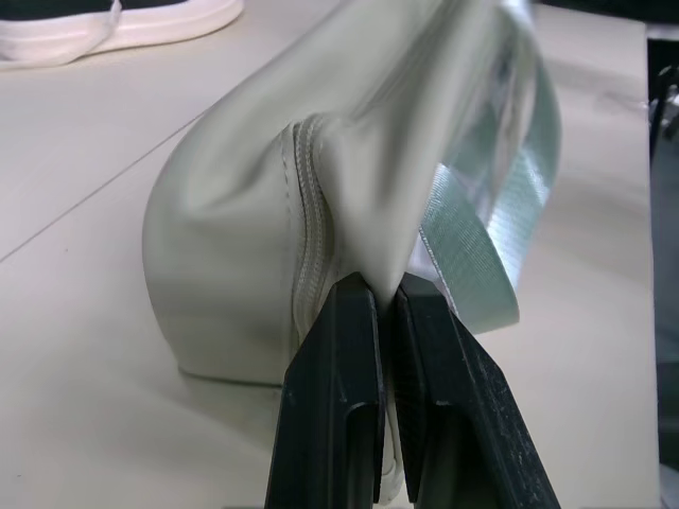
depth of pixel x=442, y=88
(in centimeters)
10.7
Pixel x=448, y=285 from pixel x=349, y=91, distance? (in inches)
2.7
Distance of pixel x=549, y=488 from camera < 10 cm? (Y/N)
Y
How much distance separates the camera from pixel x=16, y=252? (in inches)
10.1
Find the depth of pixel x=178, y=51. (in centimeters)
45.5
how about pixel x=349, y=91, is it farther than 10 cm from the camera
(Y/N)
Y
